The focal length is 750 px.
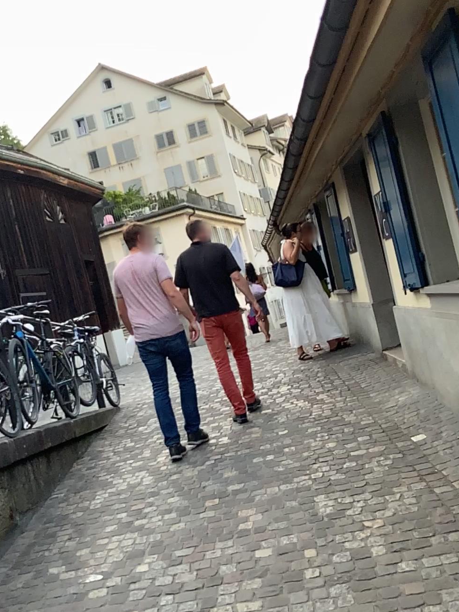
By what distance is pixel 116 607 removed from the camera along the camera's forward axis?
134 inches

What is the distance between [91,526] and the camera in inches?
179

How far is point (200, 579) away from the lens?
3.51 meters

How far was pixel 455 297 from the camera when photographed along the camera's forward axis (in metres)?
4.43

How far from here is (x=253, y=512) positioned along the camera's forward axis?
13.9ft

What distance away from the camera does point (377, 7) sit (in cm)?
356

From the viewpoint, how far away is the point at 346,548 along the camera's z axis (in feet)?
11.5

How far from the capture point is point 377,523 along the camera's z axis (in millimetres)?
3707
